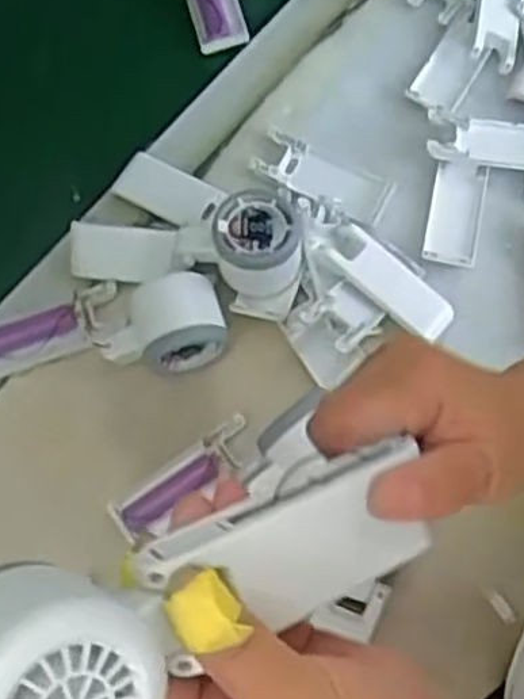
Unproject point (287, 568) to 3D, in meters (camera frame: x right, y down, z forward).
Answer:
(0.009, 0.070, 0.294)

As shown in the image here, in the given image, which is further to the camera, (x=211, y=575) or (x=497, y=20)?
(x=497, y=20)

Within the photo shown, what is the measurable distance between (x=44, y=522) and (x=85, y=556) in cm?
3.7

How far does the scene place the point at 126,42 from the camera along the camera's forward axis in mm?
738

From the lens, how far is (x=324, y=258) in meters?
0.625

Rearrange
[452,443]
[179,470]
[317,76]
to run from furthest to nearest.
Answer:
[317,76]
[179,470]
[452,443]

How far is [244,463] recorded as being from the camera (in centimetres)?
60.5

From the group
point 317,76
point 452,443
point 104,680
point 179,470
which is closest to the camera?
point 104,680

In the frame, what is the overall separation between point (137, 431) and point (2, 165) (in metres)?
0.362

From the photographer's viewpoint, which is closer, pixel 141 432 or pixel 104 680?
pixel 104 680

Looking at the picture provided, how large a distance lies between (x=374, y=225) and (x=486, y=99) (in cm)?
13.8

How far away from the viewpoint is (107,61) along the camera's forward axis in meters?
0.758

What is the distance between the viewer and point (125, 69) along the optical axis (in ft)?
2.476

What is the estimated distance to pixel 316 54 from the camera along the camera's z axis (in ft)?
2.282

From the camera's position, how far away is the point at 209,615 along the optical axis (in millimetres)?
273

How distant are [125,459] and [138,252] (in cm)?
14.5

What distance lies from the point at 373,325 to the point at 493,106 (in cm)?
20.4

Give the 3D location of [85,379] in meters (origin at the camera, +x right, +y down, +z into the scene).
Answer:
(-0.120, 0.021, 0.638)

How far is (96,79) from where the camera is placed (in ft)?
2.541

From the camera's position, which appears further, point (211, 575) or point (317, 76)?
point (317, 76)

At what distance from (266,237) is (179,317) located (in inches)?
3.04

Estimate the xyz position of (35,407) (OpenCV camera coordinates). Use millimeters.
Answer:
(-153, 39, 639)

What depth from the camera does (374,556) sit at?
0.307 meters
